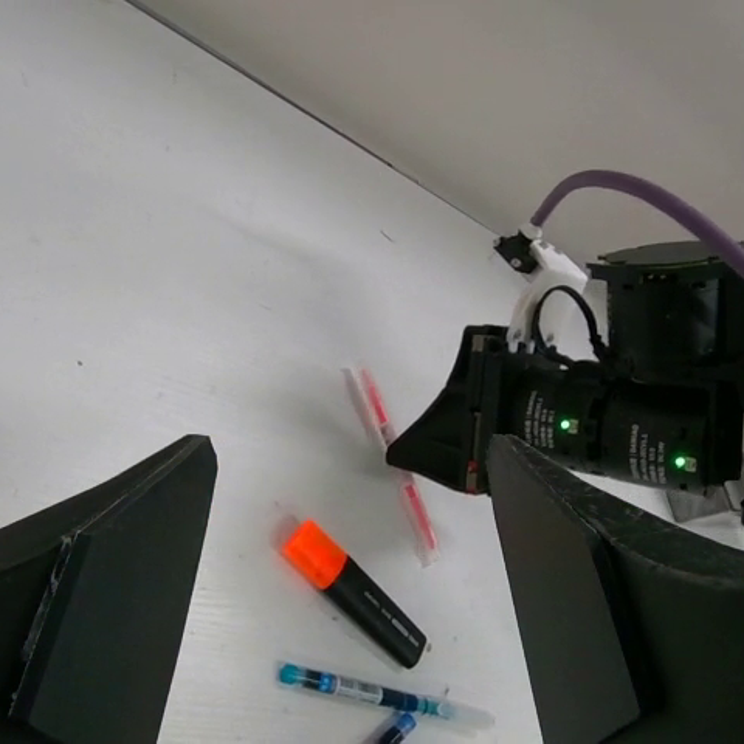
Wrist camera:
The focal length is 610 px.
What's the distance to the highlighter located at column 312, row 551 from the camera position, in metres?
About 0.337 m

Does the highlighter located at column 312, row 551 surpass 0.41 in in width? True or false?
True

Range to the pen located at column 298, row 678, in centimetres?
About 30.4 cm

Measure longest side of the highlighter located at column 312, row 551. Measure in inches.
About 4.1 in

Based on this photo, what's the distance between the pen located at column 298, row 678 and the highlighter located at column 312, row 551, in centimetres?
About 6.4 cm

